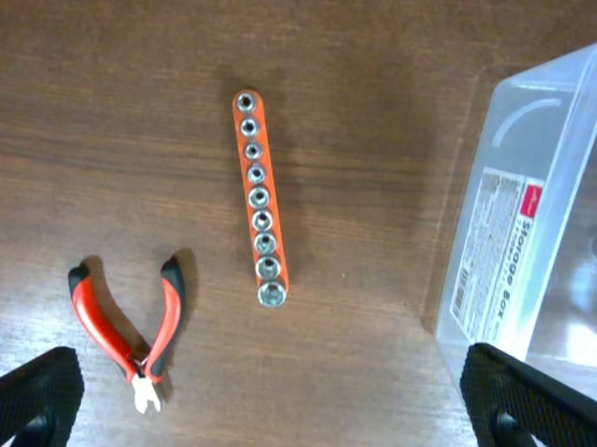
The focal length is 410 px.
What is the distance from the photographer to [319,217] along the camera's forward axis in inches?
9.51

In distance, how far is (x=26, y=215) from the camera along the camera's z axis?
0.242 metres

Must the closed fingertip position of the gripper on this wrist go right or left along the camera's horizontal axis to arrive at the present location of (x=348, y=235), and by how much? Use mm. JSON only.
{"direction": "right", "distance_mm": 36}

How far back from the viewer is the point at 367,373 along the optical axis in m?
0.265

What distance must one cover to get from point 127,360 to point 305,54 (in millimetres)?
216

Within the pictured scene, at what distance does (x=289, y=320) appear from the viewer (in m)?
0.257

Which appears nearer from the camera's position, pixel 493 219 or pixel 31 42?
pixel 493 219

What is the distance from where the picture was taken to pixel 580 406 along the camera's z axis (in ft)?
0.216

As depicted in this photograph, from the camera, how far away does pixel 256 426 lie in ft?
0.901

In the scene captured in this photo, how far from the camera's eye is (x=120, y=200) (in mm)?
239

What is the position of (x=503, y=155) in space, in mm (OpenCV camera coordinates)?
(100, -33, 202)

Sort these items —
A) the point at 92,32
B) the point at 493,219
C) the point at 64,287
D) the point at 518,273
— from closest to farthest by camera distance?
the point at 518,273 < the point at 493,219 < the point at 92,32 < the point at 64,287

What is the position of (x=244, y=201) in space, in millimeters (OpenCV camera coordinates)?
(-32, -13, 240)

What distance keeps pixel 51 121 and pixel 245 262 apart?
0.142 metres

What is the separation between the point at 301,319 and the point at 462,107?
0.156 m

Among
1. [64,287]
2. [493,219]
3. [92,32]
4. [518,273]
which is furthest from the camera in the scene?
[64,287]

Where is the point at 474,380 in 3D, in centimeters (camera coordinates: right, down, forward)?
(4.0, 3.6, 9.3)

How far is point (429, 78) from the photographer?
0.224 metres

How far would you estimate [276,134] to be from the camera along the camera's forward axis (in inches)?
9.08

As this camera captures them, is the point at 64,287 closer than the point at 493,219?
No

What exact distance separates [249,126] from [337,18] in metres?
0.074

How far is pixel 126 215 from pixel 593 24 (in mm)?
278

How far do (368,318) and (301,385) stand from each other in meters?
0.065

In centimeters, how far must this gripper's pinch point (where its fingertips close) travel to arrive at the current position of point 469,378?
4.6

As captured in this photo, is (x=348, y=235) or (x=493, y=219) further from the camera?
(x=348, y=235)

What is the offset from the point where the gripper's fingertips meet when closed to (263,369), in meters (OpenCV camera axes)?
(-0.017, 0.062, 0.170)

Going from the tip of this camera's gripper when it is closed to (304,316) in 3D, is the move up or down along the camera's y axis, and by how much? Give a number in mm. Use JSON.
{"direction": "down", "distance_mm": 25}
